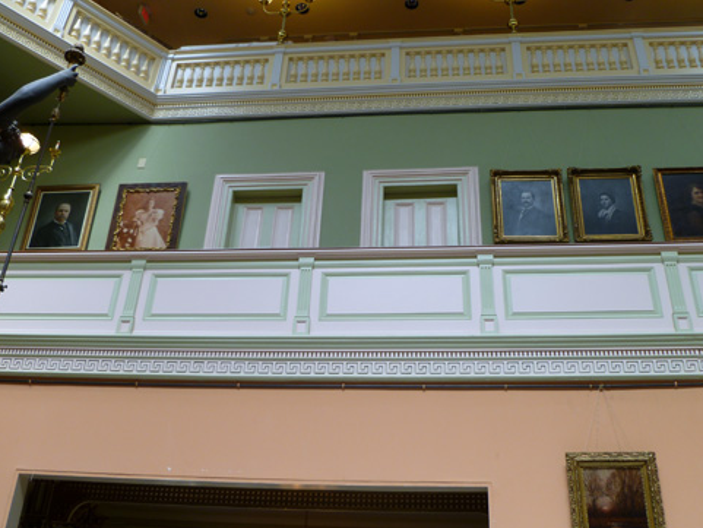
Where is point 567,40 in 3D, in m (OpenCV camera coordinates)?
(3.07, -3.17, 10.38)

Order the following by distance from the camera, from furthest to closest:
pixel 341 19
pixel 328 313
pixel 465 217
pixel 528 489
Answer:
pixel 341 19, pixel 465 217, pixel 328 313, pixel 528 489

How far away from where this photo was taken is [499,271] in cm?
747

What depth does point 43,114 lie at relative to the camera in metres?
10.8

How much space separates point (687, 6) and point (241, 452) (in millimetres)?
12665

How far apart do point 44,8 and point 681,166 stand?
8.63 meters

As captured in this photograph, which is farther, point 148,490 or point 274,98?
point 274,98

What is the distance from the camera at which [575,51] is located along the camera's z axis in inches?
407

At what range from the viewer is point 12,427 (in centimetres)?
719

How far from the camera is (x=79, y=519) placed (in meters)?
9.31

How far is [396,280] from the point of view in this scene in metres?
7.57

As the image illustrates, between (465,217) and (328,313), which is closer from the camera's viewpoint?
(328,313)

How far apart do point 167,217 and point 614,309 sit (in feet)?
18.7

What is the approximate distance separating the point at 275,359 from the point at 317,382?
483mm

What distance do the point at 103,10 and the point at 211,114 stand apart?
208 cm

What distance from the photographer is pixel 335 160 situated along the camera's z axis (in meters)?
9.95

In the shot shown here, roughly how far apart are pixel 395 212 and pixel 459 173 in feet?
3.23

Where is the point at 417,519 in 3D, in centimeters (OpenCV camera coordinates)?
(87, 339, 986)

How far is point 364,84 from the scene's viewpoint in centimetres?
1037

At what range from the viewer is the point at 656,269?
23.9ft

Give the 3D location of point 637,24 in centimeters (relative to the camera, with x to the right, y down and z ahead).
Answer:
(573, -479, 1463)

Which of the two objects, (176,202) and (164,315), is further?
(176,202)

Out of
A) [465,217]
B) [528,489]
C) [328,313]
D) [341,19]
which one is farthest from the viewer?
[341,19]
